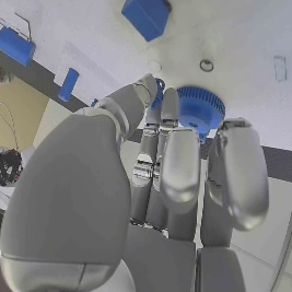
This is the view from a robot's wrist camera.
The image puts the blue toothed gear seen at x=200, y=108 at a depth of 14.0 cm.
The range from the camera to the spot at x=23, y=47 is 14.9 cm.
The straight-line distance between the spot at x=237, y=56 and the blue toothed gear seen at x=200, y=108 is 5.8 cm.
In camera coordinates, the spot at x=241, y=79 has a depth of 10.2 cm.
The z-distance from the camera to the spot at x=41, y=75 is 32.9 cm.
